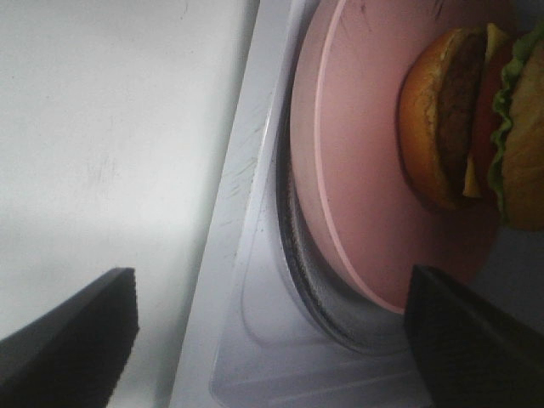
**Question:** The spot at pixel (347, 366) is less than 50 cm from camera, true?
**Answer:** yes

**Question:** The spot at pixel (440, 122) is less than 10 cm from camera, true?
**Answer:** no

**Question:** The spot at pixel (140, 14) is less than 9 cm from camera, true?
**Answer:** no

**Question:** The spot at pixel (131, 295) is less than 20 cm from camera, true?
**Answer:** yes

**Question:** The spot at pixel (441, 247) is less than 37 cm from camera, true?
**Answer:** yes

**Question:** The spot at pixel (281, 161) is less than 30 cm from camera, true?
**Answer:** yes

